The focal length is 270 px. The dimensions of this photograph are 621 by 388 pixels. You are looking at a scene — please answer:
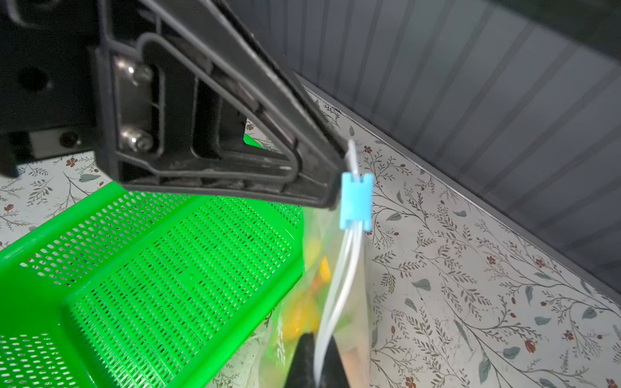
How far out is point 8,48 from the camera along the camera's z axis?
0.07 m

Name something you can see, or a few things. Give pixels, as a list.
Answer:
- light-blue slider [355,200]
- zipper [342,274]

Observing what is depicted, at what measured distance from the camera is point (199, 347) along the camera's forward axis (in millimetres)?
358

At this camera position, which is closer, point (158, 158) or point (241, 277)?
point (158, 158)

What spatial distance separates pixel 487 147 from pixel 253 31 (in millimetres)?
524

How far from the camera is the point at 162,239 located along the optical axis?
42.7 cm

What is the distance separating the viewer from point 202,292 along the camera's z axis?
39.3 centimetres

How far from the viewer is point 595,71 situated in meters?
0.34

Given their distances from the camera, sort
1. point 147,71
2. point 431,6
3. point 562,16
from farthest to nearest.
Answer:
point 431,6 → point 562,16 → point 147,71

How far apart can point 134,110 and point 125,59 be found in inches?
0.65

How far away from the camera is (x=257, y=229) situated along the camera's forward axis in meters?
0.45

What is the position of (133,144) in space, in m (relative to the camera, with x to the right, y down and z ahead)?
(-0.060, -0.016, 0.093)

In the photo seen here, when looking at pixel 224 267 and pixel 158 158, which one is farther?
pixel 224 267

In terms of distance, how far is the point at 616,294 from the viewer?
1.492 feet

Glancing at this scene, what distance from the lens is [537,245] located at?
48.4cm

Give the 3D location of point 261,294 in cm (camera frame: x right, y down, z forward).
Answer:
(-7.3, 13.9, 39.4)

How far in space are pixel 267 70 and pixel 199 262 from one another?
0.39 meters
